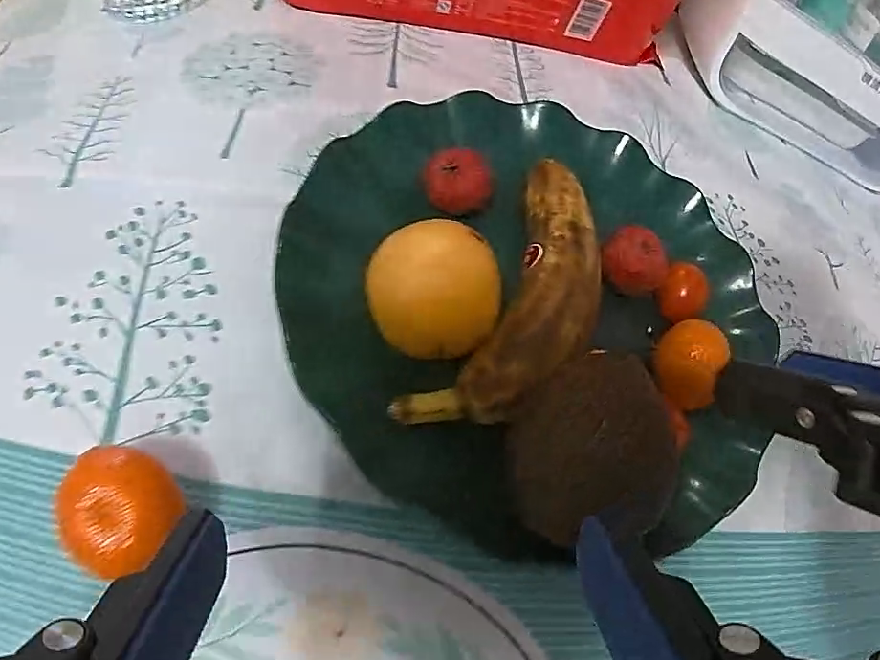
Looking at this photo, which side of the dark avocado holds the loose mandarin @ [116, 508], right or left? left
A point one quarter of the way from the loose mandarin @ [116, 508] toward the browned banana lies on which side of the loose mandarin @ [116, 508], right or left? right
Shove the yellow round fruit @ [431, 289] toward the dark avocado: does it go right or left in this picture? right
